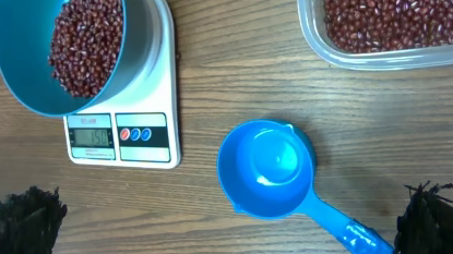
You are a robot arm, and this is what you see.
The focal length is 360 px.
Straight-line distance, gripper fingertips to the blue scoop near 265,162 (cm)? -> It measures 25.9 cm.
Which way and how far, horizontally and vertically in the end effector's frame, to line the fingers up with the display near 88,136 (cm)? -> The sideways and vertical offset from the gripper's axis to the display near 88,136 is 17.4 cm to the left and 16.3 cm down.
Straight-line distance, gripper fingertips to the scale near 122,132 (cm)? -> It measures 32.9 cm.
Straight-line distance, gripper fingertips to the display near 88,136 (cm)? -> It measures 36.7 cm.
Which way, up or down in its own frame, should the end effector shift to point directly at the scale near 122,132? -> For pointing at the scale near 122,132, the required vertical shift in the end effector's frame is down.
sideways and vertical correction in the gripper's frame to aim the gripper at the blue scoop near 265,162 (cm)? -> It's 2.9 cm to the right and 14.7 cm down in the gripper's frame.
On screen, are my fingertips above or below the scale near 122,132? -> The fingertips appear below the scale near 122,132 in the 2D image.
